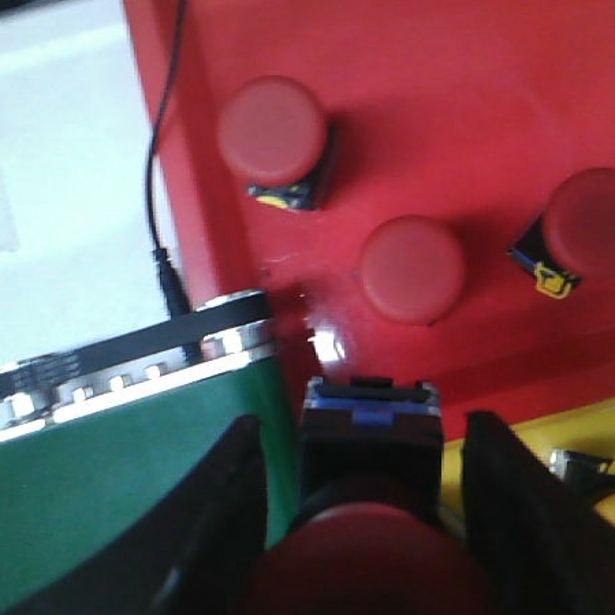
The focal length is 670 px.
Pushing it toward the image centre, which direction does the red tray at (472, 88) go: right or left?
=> Left
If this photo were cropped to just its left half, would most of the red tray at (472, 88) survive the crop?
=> No
